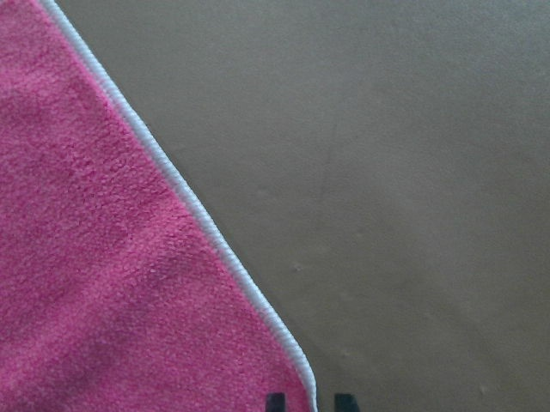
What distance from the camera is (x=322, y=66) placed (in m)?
0.17

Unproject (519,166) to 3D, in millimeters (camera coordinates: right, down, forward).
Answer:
(101, -16, 164)

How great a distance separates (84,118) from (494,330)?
19.5 centimetres

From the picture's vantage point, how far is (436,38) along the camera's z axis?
169mm

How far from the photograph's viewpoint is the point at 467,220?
164mm

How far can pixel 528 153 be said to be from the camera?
164mm

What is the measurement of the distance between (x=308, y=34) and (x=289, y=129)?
4.2 cm

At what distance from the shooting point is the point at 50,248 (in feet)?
0.56

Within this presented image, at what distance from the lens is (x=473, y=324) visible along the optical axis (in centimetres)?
16.2

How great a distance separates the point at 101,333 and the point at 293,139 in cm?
11.5

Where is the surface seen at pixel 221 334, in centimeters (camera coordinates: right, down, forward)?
(-2.3, 5.4, 16.6)

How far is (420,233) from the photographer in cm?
16.5

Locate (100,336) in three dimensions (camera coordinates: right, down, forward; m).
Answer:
(-0.074, 0.056, 0.167)

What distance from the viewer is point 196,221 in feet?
0.55

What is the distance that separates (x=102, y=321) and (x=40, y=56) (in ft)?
0.40

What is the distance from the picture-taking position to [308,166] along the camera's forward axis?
170 millimetres

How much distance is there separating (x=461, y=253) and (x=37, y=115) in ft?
0.63

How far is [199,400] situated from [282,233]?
0.254ft
